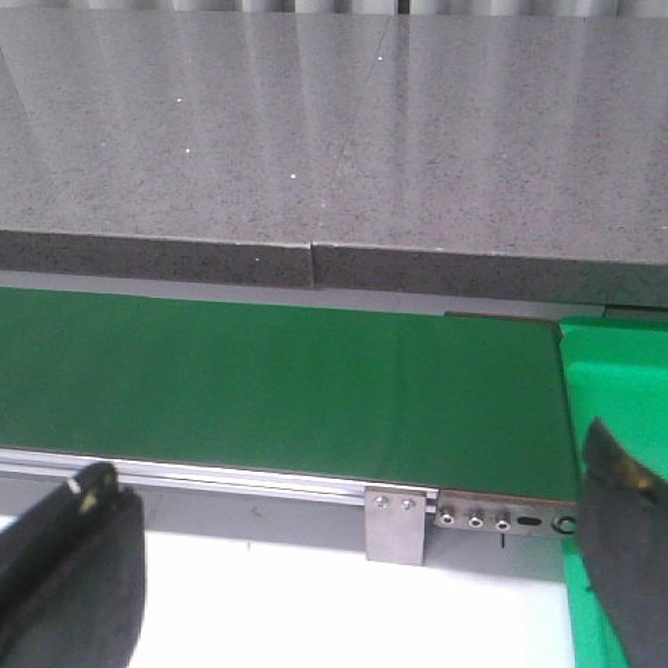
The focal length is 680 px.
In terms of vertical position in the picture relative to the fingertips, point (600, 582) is further down.
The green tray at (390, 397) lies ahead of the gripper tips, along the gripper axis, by 283 mm.
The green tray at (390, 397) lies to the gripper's right.
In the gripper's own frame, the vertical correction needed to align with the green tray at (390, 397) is 124 mm down.
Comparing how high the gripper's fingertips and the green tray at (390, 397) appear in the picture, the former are lower.
